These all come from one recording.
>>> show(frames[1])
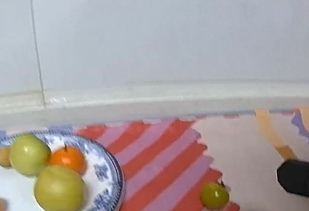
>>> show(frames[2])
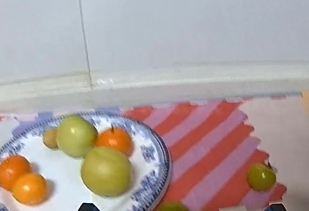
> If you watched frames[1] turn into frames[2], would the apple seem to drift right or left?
right
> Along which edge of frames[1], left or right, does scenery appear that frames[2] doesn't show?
right
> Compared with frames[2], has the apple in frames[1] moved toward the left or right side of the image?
left
